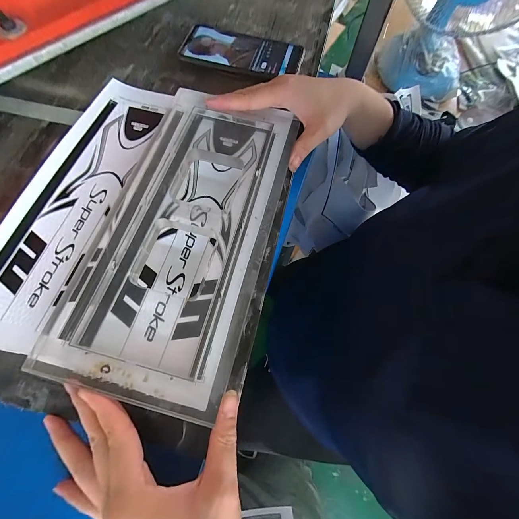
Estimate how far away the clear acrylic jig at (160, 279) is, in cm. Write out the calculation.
Edges: (202, 94), (110, 396)
Actual size ≈ 31.4 cm
Size in the image = √((202 − 110)² + (396 − 94)²) = 316 px
Focal length ≈ 250 px
Distance from the camera = focal length × actual size ÷ size in the image = 250 × 31.4 ÷ 316 = 24.8 cm
